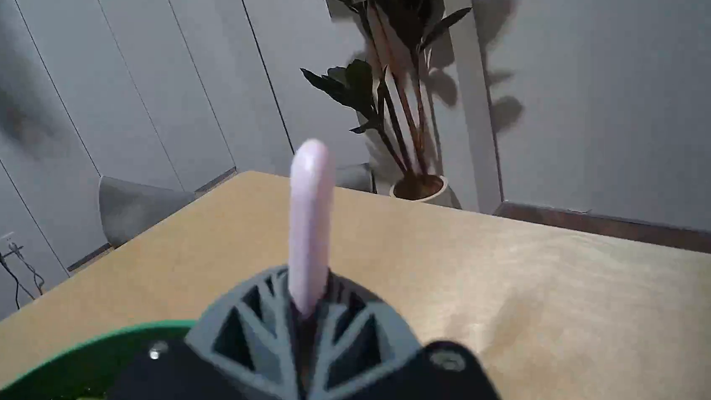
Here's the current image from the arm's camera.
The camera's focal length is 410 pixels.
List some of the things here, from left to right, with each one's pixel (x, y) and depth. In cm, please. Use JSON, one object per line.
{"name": "gray chair", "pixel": [127, 209], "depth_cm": 216.3}
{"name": "gray chair", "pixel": [360, 177], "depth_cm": 185.9}

